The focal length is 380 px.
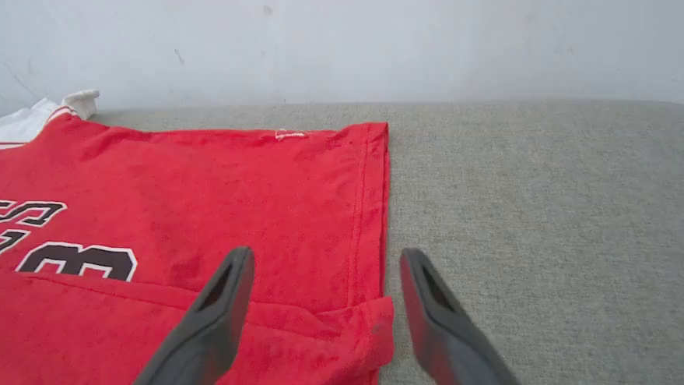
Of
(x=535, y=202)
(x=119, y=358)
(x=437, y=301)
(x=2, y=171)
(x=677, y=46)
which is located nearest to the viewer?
(x=437, y=301)

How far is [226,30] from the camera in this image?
1.449 feet

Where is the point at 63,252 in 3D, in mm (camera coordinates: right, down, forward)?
(-177, 38, 234)

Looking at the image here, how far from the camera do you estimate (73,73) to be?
1.674 feet

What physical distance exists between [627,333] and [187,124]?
35.8 cm

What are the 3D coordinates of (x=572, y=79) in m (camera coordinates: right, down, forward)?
(0.256, -0.125, 0.439)

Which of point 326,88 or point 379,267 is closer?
point 379,267

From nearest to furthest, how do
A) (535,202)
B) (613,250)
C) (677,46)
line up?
(613,250) < (535,202) < (677,46)

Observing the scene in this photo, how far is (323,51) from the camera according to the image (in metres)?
0.448

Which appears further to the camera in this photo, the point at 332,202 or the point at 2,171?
the point at 2,171

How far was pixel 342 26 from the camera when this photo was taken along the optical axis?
0.423m

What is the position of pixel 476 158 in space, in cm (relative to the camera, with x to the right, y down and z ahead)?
(9.7, -2.4, 28.5)

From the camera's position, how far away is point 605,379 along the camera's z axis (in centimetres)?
17.1

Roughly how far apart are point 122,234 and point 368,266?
15.9 cm

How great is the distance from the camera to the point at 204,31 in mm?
444

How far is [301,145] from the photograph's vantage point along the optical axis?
29.9 cm

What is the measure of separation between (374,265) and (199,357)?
144 mm

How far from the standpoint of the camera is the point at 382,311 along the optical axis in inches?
7.33

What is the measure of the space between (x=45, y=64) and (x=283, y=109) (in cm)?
38.0

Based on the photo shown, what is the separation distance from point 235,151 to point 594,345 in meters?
0.259

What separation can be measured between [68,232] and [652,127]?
445 mm

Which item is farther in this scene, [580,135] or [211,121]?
[211,121]

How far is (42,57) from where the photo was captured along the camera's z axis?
0.495 m
